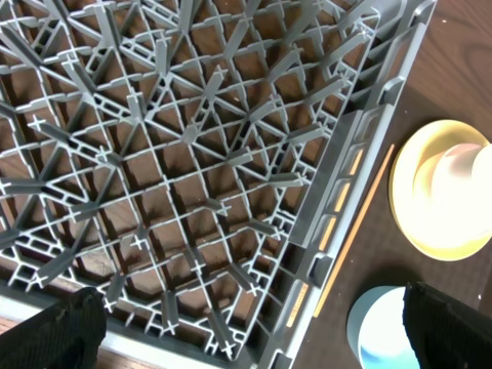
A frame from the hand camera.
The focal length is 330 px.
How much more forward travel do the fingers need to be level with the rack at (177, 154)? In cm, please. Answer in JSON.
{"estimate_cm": 26.7}
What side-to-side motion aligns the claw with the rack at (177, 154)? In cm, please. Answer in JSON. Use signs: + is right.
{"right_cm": -7.8}
